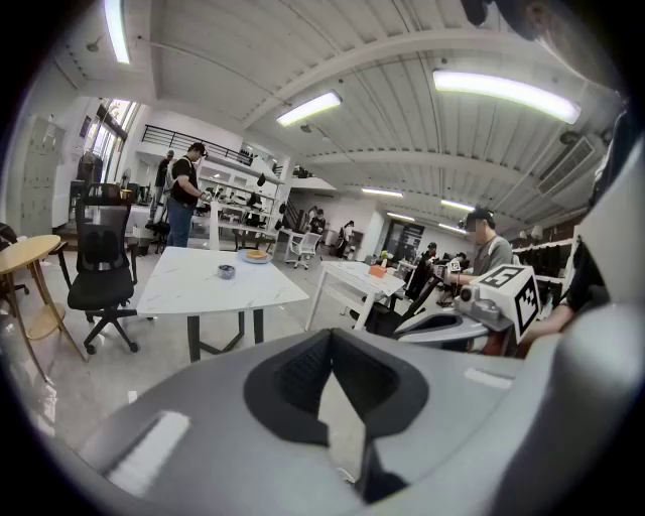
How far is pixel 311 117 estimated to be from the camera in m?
2.089

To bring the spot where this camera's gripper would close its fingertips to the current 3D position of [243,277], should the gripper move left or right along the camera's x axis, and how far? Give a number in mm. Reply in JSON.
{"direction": "left", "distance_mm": 430}

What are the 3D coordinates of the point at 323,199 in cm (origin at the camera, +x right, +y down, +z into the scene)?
(-5.5, -233.4, 598.0)

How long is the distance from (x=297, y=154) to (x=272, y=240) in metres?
2.827

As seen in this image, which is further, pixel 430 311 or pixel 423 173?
pixel 423 173

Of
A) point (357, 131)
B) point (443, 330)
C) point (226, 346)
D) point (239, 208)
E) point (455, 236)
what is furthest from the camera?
point (455, 236)

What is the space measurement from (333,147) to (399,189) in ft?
8.059

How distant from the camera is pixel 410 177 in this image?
3.181 meters

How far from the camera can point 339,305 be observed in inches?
91.26

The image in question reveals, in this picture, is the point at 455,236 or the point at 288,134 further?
the point at 455,236

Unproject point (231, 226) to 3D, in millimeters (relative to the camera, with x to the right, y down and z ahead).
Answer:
(-1740, -559, 2560)

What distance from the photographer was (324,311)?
80.41 inches

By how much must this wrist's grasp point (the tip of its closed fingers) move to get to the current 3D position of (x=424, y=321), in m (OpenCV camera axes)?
(0.122, 0.032, 0.057)

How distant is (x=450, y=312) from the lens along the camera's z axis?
0.550 feet

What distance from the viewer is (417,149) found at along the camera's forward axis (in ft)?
6.815

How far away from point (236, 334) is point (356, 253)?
4692 millimetres

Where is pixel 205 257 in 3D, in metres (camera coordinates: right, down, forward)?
(-0.738, 0.009, 0.801)

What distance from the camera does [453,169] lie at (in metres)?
2.111

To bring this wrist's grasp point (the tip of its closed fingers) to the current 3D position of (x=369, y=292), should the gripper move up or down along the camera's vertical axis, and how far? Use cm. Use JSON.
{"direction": "down", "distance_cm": 22.7}

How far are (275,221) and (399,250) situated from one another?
449.0cm

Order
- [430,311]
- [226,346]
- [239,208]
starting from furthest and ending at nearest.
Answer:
[239,208] > [226,346] > [430,311]

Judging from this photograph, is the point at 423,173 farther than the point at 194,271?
Yes

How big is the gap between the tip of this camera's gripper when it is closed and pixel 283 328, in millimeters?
1612

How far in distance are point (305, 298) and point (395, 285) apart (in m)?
0.958

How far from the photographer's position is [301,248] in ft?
10.989

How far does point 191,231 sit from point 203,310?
3.879m

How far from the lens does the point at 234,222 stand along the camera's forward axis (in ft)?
10.229
